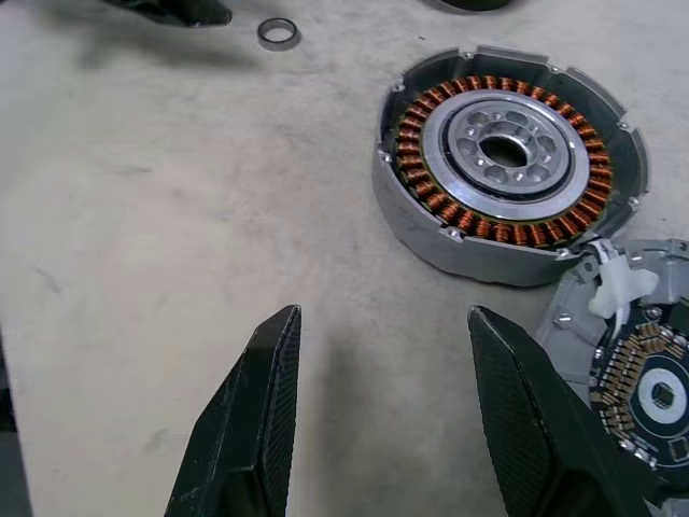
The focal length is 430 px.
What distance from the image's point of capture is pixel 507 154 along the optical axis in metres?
0.149

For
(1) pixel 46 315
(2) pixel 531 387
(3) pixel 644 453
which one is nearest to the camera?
(2) pixel 531 387

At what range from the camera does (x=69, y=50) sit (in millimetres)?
194

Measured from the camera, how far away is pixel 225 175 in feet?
0.529

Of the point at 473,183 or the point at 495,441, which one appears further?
the point at 473,183

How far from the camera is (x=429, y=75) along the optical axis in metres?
0.158

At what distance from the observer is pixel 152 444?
12.0 cm

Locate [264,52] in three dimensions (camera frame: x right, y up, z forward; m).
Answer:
(-0.035, 0.094, 0.195)

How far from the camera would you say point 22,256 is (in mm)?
148

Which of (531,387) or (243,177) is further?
(243,177)

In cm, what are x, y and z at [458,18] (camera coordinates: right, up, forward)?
(6.0, 12.0, 21.2)

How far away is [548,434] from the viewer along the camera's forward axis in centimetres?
6.2

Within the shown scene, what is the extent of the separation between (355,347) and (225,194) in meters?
0.074

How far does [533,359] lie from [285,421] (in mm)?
45

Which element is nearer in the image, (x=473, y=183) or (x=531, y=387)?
(x=531, y=387)

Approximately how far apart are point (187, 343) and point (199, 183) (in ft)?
0.200

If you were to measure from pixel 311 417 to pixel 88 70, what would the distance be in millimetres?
179

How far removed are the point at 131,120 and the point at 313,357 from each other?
0.411ft

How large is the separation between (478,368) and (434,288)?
50mm

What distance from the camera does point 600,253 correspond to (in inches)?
4.59

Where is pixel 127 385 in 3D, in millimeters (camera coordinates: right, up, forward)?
(-64, -39, 127)

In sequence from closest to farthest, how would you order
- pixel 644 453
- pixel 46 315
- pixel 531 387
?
pixel 531 387 → pixel 644 453 → pixel 46 315

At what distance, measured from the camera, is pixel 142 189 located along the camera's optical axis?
0.159 meters
